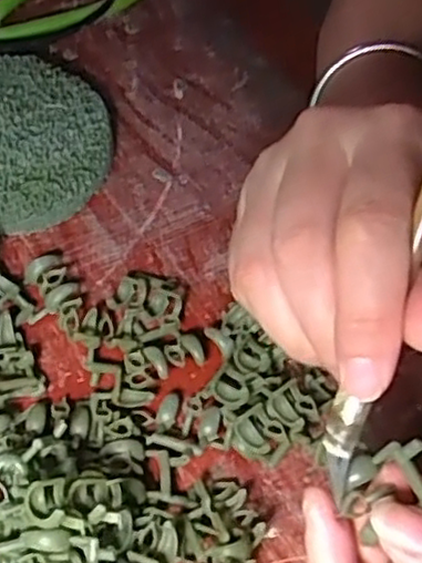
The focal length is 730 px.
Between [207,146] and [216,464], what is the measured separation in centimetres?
17.7

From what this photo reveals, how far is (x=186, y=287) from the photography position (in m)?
0.356

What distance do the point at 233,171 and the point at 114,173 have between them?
0.208 feet

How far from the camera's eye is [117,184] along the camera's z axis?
38.4 centimetres

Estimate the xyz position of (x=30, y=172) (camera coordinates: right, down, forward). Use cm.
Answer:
(-8.9, -5.4, 35.4)

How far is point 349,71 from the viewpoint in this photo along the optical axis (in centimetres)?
36.7

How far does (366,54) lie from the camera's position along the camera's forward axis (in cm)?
36.5

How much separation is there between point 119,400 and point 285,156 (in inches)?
5.27

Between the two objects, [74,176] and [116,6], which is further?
[116,6]

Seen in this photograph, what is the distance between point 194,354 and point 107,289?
56 mm

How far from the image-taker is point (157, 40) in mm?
441

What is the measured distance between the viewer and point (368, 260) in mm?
200

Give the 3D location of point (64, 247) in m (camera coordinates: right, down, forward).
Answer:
(-0.074, -0.017, 0.360)

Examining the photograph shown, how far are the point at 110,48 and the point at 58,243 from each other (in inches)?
5.57

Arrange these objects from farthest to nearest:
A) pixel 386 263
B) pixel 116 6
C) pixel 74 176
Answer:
1. pixel 116 6
2. pixel 74 176
3. pixel 386 263

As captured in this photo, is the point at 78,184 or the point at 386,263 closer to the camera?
the point at 386,263

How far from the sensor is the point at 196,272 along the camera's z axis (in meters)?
0.362

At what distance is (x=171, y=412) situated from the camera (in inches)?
12.38

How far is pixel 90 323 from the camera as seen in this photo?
12.92 inches

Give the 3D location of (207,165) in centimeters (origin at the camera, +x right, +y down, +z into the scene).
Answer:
(-0.3, -6.2, 39.6)

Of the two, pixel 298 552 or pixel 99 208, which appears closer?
pixel 298 552

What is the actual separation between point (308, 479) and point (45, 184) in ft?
0.606

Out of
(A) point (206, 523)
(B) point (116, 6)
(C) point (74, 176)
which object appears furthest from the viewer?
(B) point (116, 6)
